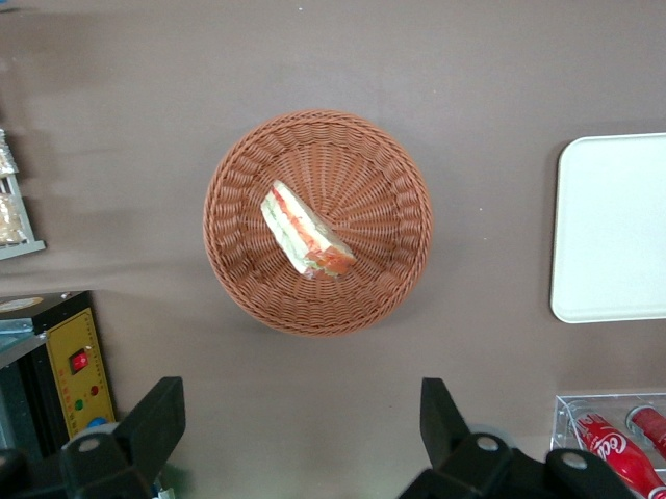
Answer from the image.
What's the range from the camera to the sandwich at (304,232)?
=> 46.4 centimetres
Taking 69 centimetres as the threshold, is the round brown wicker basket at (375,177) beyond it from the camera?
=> nope
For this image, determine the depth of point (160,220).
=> 56.9 centimetres
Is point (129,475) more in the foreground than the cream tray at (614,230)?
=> yep
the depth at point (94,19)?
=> 51.7 centimetres
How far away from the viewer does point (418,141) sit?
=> 54.6 centimetres
